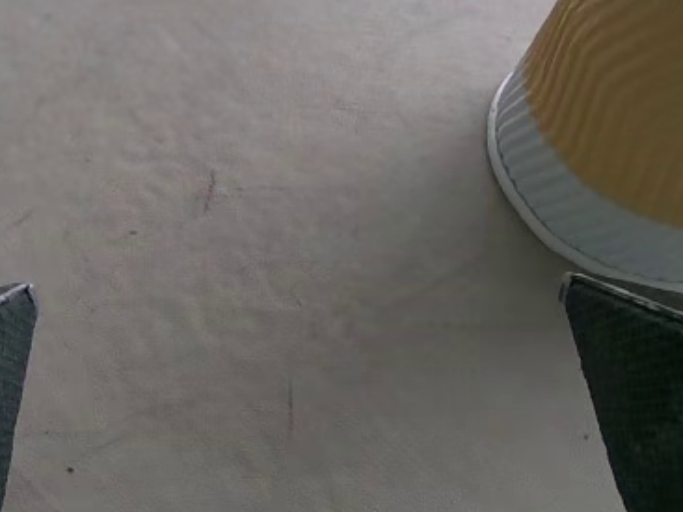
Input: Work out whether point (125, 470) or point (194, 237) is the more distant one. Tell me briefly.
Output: Point (194, 237), by depth.
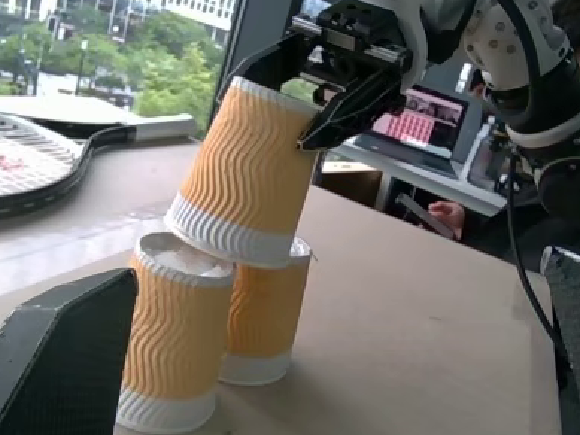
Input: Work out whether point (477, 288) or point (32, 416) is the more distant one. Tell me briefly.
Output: Point (477, 288), by depth.
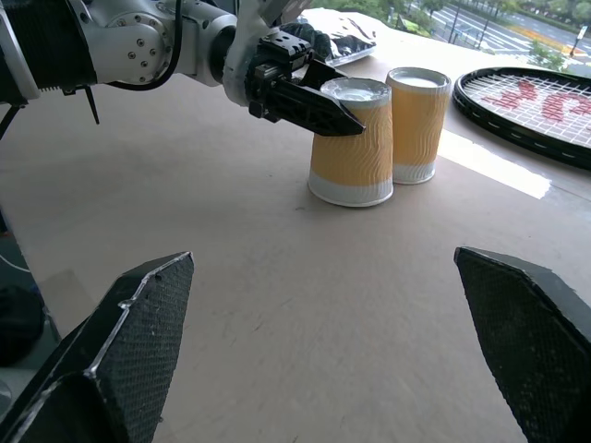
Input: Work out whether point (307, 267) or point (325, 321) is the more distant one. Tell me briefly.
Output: Point (307, 267), by depth.
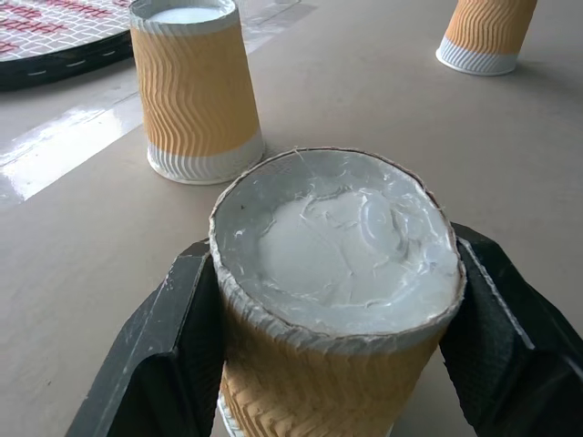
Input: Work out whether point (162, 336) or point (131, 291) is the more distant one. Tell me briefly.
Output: Point (131, 291), by depth.
